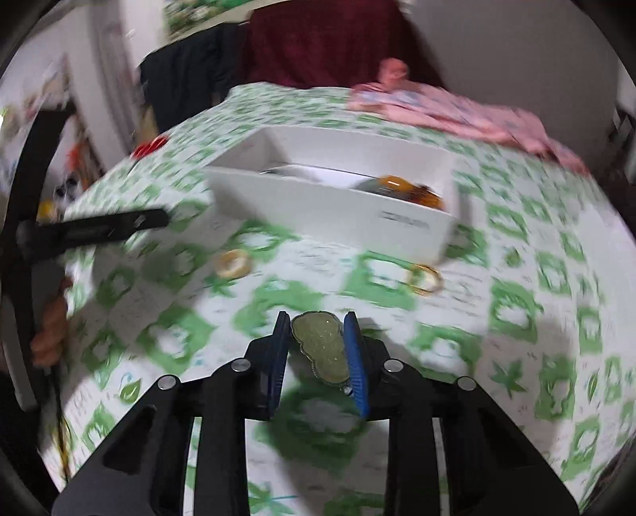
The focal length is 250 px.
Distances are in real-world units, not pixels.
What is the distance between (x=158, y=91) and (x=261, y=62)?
532 mm

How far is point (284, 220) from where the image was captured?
17.6cm

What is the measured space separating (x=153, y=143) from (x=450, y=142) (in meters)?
0.546

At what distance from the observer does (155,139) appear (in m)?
0.393

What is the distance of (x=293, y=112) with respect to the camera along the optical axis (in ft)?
1.260

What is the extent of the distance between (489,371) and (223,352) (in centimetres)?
14.8

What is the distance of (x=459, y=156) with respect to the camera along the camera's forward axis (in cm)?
24.9

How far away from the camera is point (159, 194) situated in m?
0.239

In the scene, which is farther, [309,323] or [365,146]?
[365,146]

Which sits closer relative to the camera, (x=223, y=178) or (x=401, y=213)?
(x=401, y=213)

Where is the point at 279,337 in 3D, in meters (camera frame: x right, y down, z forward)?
(-0.015, 0.033, 0.099)

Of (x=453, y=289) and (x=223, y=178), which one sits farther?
(x=223, y=178)

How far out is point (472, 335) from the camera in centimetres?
11.4

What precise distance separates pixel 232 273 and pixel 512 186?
30.8 centimetres

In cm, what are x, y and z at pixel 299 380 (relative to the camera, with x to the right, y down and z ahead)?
(-0.8, 5.9, 11.0)

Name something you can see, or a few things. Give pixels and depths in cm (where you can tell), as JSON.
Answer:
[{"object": "white box", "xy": [330, 210], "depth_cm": 15.0}, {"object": "pale green gourd-shaped pendant", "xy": [322, 347], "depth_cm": 11.6}, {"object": "gold ring", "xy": [427, 278]}, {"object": "cream ring", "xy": [232, 263]}]

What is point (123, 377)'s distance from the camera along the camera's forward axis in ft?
0.345

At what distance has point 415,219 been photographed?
0.128m
